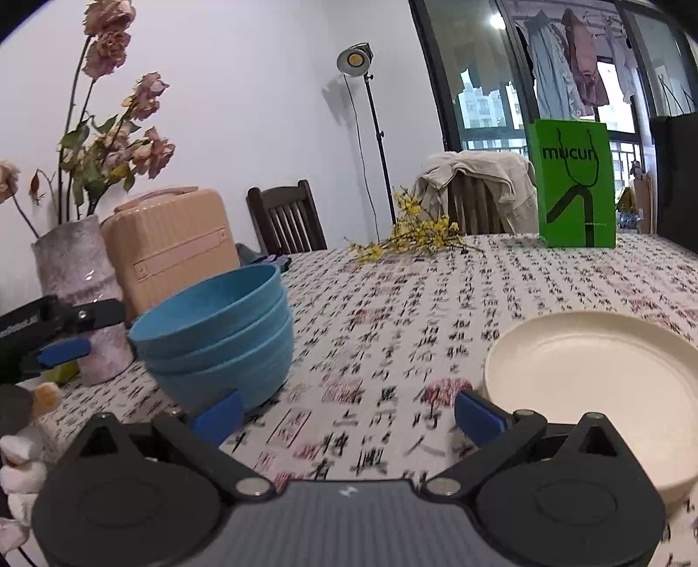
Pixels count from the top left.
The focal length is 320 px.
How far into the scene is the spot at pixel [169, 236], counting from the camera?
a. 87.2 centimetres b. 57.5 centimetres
b. 57.5 centimetres

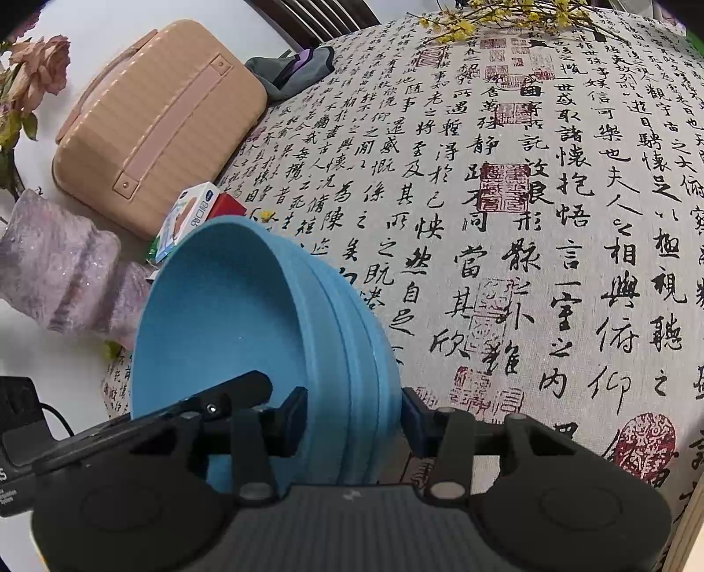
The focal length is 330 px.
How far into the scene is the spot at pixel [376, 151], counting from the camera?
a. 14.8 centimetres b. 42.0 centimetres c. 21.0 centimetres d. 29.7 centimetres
d. 29.7 centimetres

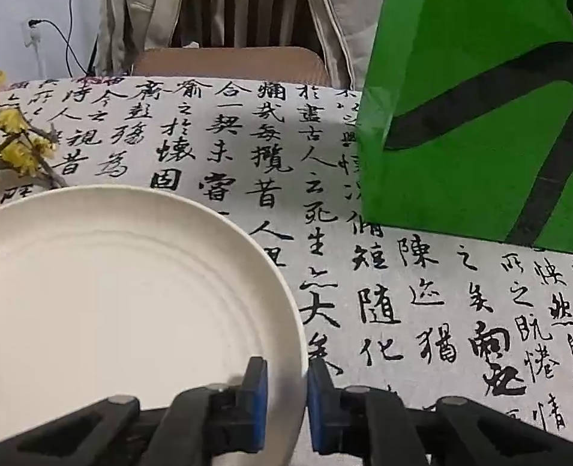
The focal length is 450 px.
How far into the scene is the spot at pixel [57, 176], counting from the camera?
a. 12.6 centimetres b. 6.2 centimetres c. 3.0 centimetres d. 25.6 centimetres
d. 25.6 centimetres

